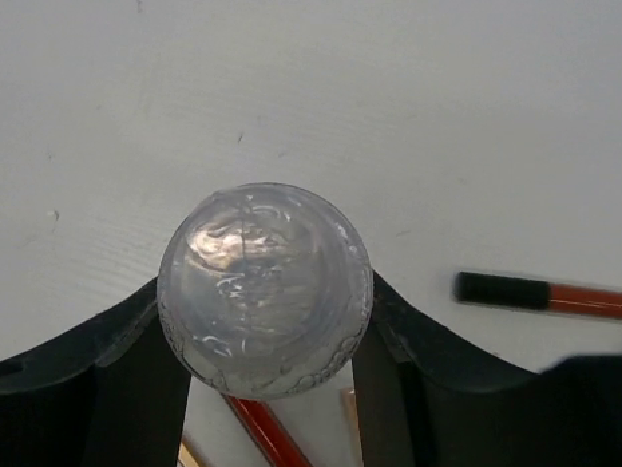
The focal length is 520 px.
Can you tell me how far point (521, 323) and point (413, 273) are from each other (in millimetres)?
53

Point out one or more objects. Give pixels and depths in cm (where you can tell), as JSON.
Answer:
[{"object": "table", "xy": [300, 46], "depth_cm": 26.4}, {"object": "clear round-bottomed bottle", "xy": [265, 289]}]

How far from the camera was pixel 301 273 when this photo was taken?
94mm

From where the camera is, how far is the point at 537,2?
28.4cm

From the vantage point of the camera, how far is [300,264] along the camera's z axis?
0.312 ft

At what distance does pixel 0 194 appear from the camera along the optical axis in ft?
0.76

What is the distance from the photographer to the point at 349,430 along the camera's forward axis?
0.22 metres

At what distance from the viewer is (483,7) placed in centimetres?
28.0

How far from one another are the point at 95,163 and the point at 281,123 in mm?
90

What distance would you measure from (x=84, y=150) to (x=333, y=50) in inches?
5.23

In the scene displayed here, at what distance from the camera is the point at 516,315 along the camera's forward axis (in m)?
0.24

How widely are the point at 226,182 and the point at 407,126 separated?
9.3cm

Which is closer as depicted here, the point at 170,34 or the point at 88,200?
the point at 88,200

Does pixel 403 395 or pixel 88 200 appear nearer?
pixel 403 395

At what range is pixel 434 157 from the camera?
0.841 ft

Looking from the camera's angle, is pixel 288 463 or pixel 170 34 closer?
pixel 288 463

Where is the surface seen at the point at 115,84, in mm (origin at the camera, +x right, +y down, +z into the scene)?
(-96, -73, 250)

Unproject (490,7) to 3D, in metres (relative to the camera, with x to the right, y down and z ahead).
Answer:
(0.097, -0.123, 0.280)
